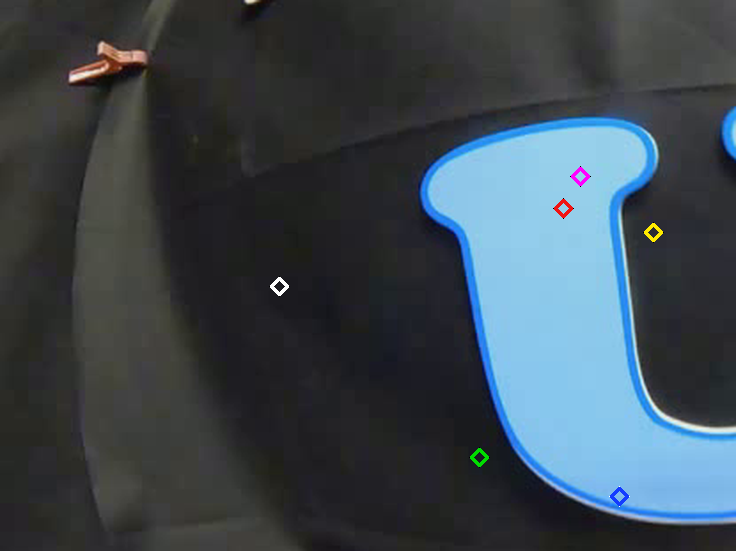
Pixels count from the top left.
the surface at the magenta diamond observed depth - 13.5 inches.
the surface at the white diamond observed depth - 21.3 inches.
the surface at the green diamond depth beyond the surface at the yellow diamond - 3.9 inches.
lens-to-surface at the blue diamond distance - 12.8 inches.
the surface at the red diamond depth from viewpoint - 13.8 inches.
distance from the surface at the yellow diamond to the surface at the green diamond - 9.2 inches.
